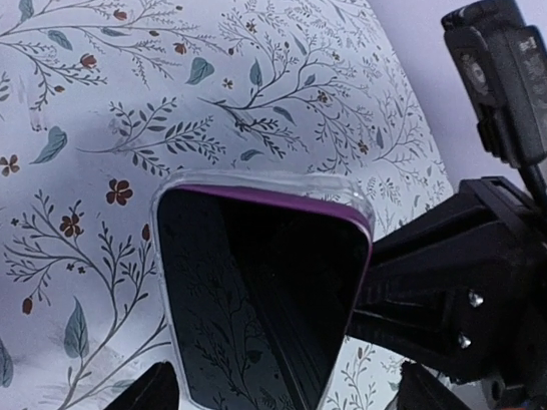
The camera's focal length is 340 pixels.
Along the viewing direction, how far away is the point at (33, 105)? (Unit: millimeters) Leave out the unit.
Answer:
163
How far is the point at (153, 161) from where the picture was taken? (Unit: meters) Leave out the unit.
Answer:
0.209
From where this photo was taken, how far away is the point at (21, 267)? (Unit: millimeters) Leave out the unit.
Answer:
142
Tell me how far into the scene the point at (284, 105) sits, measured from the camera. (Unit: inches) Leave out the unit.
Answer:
12.1
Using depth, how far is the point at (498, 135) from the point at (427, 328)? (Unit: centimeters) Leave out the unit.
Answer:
8.0
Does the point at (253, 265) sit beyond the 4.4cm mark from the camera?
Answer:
yes
